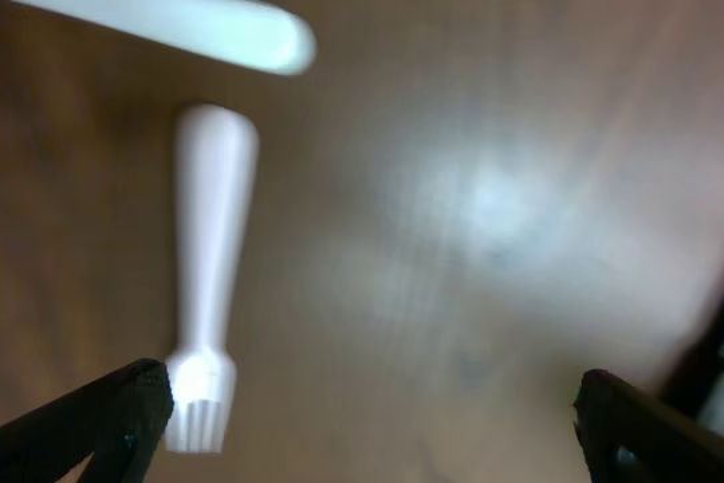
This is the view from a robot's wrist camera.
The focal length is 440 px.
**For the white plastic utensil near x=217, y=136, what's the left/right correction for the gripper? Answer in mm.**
left: 60 millimeters

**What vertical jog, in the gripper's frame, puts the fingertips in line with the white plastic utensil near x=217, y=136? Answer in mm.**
up: 38 millimeters

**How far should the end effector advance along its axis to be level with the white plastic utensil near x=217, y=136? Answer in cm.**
9.8 centimeters

